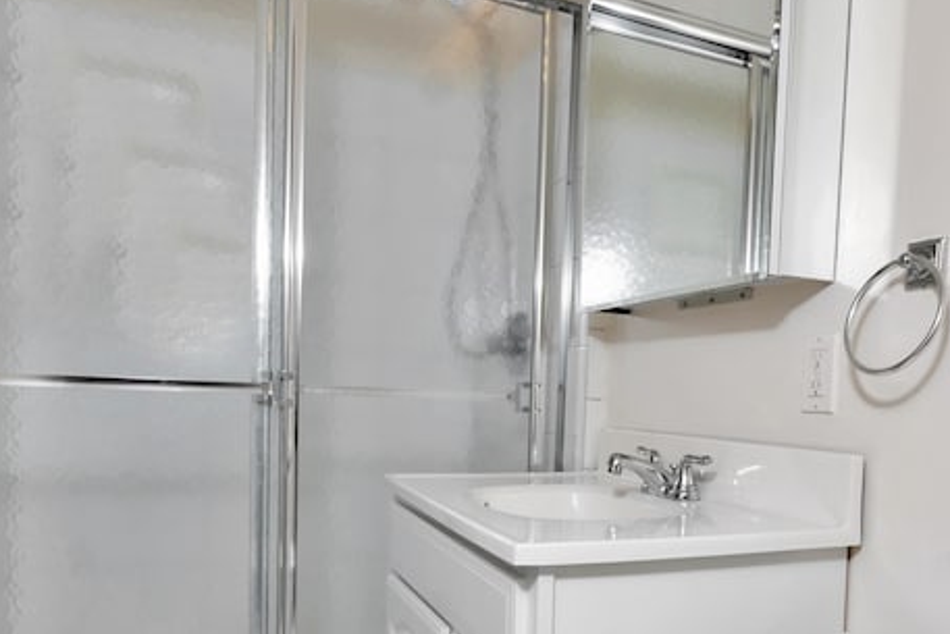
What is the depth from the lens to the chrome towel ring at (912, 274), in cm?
99.0
